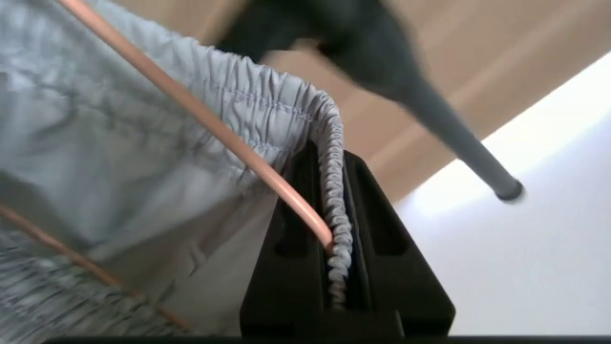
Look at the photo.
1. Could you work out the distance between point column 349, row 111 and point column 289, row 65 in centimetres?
about 15.2 cm
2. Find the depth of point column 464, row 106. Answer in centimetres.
about 64.5 cm
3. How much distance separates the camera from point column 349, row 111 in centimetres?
about 61.8 cm
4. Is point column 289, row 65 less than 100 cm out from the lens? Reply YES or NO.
YES
